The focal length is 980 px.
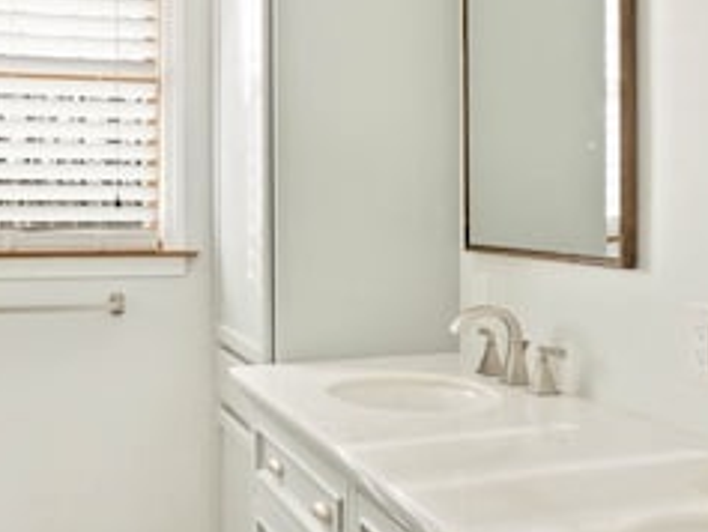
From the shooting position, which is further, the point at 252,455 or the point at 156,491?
the point at 156,491

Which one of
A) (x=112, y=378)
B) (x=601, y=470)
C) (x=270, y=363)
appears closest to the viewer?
(x=601, y=470)

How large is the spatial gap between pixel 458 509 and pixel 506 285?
1068 mm

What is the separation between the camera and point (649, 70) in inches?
68.1

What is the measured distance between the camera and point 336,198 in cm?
236

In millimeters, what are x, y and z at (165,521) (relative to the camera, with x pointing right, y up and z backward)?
(-540, -723, -2829)

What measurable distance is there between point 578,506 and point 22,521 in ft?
6.28

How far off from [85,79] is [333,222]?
88cm

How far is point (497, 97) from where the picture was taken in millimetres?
2243

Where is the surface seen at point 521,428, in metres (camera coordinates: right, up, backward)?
(0.27, -0.26, -1.64)

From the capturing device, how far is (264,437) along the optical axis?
6.72 feet

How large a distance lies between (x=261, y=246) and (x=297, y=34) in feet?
1.68

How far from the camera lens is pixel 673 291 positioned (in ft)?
5.55

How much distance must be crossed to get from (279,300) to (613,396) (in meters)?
0.83

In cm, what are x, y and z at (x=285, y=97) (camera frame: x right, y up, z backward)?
(-17, 40, -230)

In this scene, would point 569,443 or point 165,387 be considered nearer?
point 569,443

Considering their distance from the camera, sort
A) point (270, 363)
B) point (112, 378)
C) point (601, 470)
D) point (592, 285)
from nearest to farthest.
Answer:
point (601, 470) < point (592, 285) < point (270, 363) < point (112, 378)

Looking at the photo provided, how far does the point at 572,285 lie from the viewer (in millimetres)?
1975

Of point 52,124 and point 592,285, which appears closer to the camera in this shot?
point 592,285

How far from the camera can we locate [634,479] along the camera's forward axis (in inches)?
53.4

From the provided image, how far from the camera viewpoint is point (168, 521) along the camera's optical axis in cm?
283

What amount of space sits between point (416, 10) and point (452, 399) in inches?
38.3

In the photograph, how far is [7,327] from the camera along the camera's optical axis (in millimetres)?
2639
